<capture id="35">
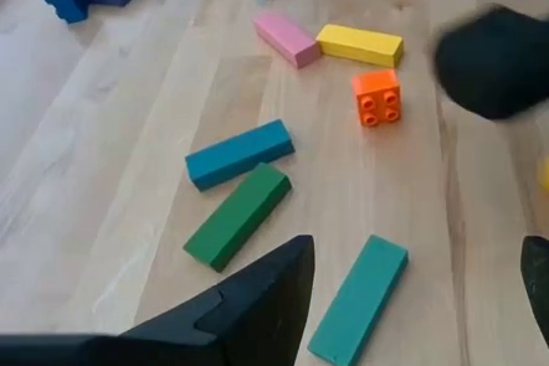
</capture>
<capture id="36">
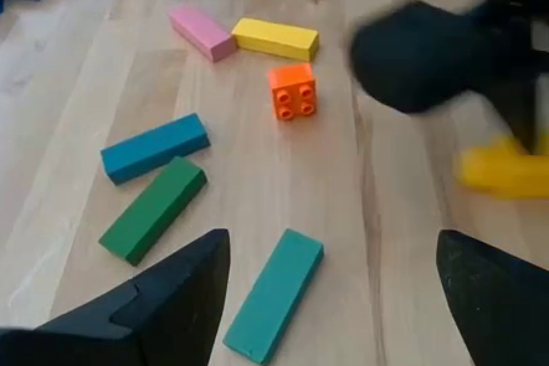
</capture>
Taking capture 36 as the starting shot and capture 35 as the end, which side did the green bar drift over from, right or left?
left
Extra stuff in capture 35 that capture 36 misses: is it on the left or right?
left
